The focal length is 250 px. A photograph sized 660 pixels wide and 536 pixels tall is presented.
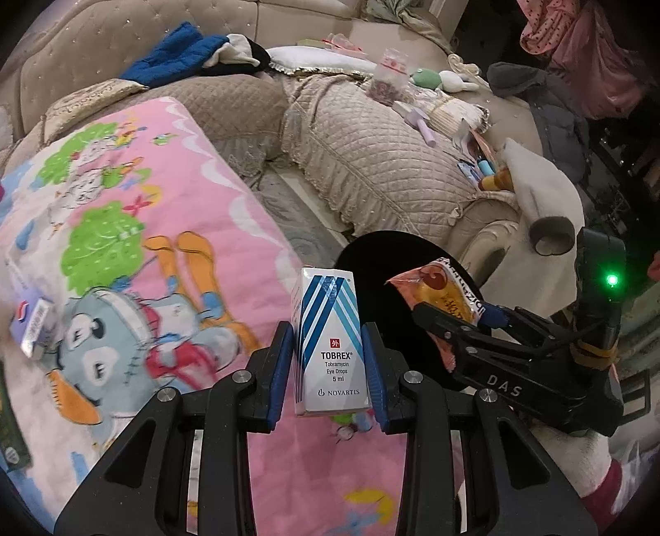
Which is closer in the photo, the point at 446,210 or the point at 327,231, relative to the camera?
the point at 446,210

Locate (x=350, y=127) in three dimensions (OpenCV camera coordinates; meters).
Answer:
(0.082, -0.483, 0.766)

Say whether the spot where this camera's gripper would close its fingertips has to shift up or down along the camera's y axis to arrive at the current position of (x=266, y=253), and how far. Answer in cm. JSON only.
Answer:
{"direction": "up", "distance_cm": 4.7}

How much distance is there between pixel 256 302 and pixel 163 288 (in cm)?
6.8

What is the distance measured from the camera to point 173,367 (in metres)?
0.114

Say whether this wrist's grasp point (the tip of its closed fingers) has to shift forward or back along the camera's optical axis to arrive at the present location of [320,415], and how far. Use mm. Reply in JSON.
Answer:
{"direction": "back", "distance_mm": 37}

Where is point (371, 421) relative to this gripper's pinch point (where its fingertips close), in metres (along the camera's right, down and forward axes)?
(0.027, 0.057, 0.001)

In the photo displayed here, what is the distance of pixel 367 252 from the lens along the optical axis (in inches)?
11.22

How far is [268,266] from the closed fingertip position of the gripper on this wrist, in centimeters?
7.7

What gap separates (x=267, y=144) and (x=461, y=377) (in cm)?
113.1

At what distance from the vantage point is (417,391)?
0.225ft

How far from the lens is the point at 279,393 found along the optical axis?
7.8 cm

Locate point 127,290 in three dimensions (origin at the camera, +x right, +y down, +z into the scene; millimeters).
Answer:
(-140, 15, 138)

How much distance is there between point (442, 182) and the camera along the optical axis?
623mm

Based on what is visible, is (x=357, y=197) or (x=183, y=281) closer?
(x=183, y=281)

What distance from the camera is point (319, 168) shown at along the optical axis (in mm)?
944

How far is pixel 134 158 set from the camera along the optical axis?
8.28 inches

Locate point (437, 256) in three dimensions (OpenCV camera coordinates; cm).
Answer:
(14.5, -1.6, 31.0)

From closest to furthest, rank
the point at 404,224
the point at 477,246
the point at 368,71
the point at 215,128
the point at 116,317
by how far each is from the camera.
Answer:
the point at 116,317, the point at 477,246, the point at 404,224, the point at 215,128, the point at 368,71

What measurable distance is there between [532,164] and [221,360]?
72.9 centimetres

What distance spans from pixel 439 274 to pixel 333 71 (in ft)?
4.271

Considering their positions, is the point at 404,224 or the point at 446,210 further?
the point at 404,224

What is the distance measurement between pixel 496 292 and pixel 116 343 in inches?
25.76

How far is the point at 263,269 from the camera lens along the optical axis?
0.180 metres

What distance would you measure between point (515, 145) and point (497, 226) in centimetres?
26.1

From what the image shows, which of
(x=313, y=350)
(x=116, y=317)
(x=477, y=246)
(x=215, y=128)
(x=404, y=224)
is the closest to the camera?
(x=313, y=350)

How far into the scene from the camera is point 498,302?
0.492 meters
